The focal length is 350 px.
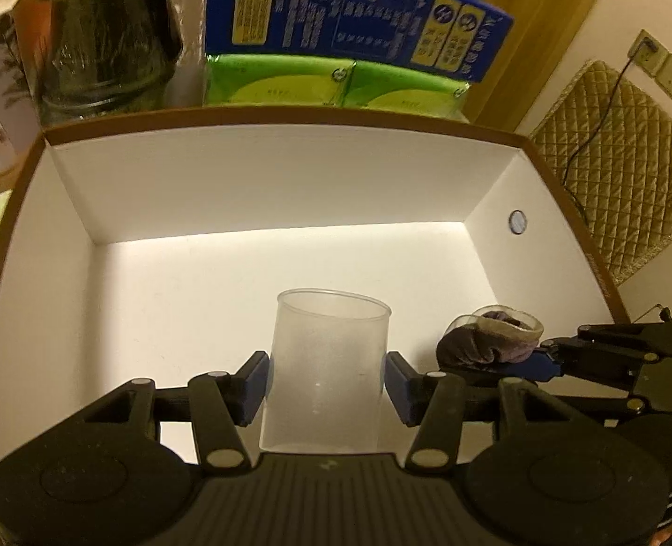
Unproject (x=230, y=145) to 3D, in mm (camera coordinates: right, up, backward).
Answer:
(-62, 75, -188)

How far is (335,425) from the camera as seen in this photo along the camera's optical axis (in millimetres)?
122

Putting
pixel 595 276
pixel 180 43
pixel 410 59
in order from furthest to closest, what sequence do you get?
pixel 410 59, pixel 180 43, pixel 595 276

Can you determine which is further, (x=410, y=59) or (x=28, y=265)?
(x=410, y=59)

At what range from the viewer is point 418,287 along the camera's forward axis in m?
0.281

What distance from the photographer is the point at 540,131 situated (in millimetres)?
691

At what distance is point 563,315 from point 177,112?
28.8 cm

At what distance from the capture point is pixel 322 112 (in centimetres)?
18.8

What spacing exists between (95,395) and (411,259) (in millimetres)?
266

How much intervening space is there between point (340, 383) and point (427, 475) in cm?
7.2

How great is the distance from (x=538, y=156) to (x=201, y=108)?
0.786 feet

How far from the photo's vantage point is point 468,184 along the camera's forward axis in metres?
0.275

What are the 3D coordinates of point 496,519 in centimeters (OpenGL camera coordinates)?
(2.6, -3.9, -4.1)

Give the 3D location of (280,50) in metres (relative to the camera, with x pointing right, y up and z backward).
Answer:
(-0.045, 0.187, -0.249)

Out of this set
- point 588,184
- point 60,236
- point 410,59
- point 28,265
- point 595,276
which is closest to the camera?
point 28,265

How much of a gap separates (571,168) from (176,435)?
86.6 centimetres

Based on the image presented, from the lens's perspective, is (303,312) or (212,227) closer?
(303,312)

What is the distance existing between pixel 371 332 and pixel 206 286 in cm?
14.7

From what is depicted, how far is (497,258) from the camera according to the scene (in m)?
0.290

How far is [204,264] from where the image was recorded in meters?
0.245

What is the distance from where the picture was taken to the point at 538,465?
0.051 meters

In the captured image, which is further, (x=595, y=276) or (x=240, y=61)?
(x=240, y=61)

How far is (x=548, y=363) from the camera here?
0.490ft
